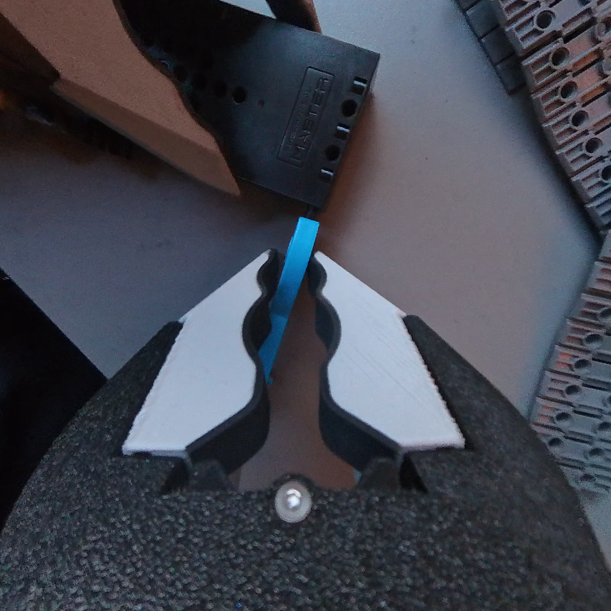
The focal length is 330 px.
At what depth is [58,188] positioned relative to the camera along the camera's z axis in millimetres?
159

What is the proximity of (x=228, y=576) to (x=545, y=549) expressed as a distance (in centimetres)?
4.7

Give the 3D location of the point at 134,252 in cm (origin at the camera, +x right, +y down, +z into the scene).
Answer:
(-8.5, -2.7, 16.1)

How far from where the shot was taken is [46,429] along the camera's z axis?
0.17 m

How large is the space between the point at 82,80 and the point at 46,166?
0.11 meters

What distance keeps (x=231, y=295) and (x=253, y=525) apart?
6.7cm

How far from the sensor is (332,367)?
8.1 cm

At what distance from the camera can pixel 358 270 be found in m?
0.15

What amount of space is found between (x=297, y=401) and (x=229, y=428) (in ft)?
0.34

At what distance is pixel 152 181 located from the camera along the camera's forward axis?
154 mm

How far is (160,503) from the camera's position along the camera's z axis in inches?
2.06

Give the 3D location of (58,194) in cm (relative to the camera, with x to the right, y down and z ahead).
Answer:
(-12.3, -5.6, 16.0)

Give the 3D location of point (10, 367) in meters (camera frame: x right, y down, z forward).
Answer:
(-0.157, 0.033, 0.175)

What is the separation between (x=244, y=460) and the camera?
0.247 feet

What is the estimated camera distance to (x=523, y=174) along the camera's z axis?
13.8 centimetres

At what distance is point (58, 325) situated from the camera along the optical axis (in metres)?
0.17

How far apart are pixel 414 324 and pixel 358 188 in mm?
77

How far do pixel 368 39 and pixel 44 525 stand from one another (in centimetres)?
18.0
